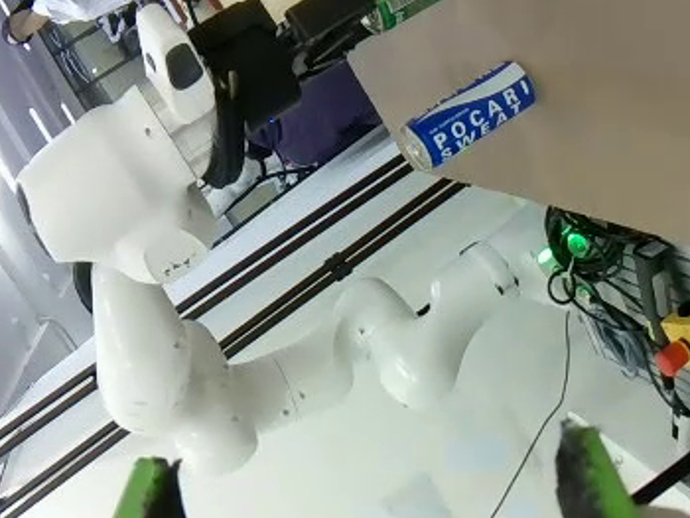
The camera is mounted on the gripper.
**Please report the distance between the lens and the spot at (521, 398).**
145 cm

**Depth to the spot at (456, 322), please.**
107 cm

**Along the viewing direction, how far away is the spot at (389, 434)?**
147 cm

**Give me the depth of the spot at (50, 322).**
414 cm

